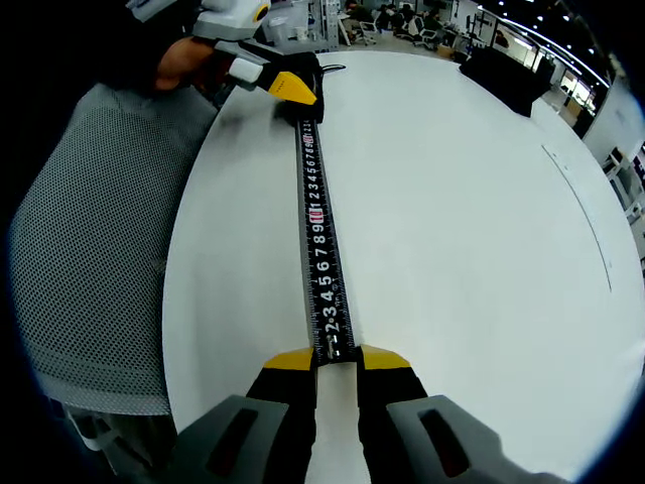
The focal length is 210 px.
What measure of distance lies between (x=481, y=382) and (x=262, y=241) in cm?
20.3

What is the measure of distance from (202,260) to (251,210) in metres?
0.063

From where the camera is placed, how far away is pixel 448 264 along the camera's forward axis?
14.5 cm

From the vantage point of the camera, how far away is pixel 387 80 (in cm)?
29.1

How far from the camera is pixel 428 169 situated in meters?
0.186

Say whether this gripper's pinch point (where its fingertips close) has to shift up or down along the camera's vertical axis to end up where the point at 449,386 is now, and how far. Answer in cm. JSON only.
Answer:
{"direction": "down", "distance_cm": 3.4}

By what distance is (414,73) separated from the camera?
0.318 meters

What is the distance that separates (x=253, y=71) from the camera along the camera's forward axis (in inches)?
5.95

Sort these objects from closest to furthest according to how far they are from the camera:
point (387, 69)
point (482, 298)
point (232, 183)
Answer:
point (482, 298)
point (232, 183)
point (387, 69)

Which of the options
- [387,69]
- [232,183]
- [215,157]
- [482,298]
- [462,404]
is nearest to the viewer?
[462,404]

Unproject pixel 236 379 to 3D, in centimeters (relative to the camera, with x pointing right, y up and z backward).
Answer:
(-6.6, -9.3, -11.9)

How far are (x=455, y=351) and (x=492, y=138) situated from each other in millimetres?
291

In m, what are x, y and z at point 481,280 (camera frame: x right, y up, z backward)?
(0.118, -0.026, -0.137)

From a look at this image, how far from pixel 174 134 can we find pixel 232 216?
185 millimetres

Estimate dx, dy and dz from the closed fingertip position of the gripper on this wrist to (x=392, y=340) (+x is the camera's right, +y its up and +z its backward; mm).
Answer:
(36, 2, -1)

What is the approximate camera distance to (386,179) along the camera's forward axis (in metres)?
0.182

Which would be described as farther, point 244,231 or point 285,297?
point 244,231

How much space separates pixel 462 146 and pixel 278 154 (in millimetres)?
216

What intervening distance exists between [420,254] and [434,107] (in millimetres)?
254

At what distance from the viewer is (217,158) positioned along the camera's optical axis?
21.7 centimetres

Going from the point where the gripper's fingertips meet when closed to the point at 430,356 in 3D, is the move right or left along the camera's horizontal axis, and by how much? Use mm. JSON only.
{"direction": "right", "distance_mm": 63}

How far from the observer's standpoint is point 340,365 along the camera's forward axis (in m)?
0.121

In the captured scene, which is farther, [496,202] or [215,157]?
[215,157]

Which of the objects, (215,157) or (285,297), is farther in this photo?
(215,157)

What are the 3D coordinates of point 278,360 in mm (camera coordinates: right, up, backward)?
(-24, -52, -86)

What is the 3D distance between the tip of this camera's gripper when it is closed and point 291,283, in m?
0.053

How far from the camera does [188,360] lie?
0.124 meters
